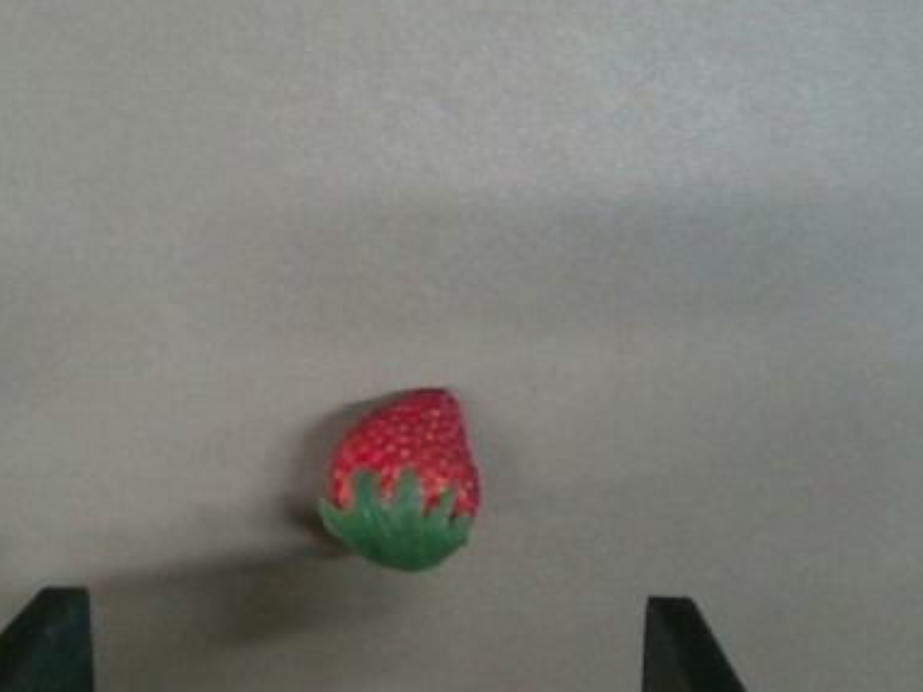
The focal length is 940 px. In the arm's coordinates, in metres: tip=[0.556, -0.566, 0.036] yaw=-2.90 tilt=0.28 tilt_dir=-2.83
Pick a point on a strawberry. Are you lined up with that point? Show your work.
Strawberry: pixel (401, 501)
Spot straight below the gripper: (330, 573)
Offset right in the picture: about 0.010 m
Offset up in the picture: about 0.022 m
Picture right, in the arm's axes = (cos(yaw), sin(yaw)) = (cos(-2.90), sin(-2.90)) = (-0.971, -0.239)
Picture up, in the arm's axes = (-sin(yaw), cos(yaw)) = (0.239, -0.971)
Move = offset right * picture right + offset up * picture up = 0.010 * (-0.971, -0.239) + 0.022 * (0.239, -0.971) = (-0.004, -0.024) m
Goal = tip + move = (0.556, -0.566) + (-0.004, -0.024) = (0.552, -0.590) m
Length of the move = sqrt((-0.004)^2 + (-0.024)^2) = 0.024 m
Lined up (within 0.02 m)? 0.024 >= 0.02, so no
